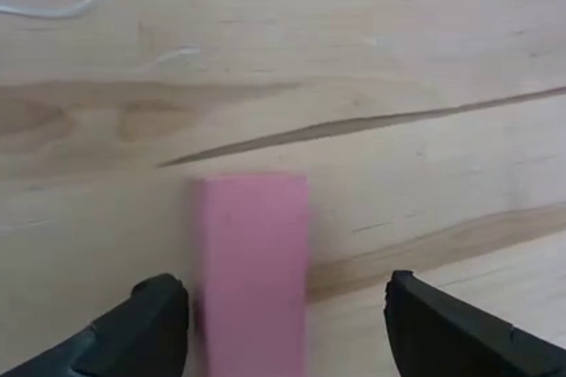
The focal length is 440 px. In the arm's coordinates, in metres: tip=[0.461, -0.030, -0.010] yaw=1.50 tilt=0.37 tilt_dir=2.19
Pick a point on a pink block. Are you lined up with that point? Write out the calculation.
Pink block: at (250, 305)
Going straight down, the gripper lands at: (287, 289)
Gap right in the picture ~ -0.012 m
Gap up in the picture ~ 0.000 m
Picture right, in the arm's axes = (cos(yaw), sin(yaw)) = (cos(1.50), sin(1.50)) = (0.071, 0.997)
Picture up, in the arm's axes = (-sin(yaw), cos(yaw)) = (-0.997, 0.071)
Move = gap right * picture right + gap up * picture up = -0.012 * (0.071, 0.997) + 0.000 * (-0.997, 0.071) = (-0.001, -0.012) m
Goal = tip + move = (0.461, -0.030) + (-0.001, -0.012) = (0.460, -0.042) m
Distance to move = sqrt((-0.001)**2 + (-0.012)**2) = 0.012 m
Lined up (within 0.02 m)? 0.012 < 0.02, so yes
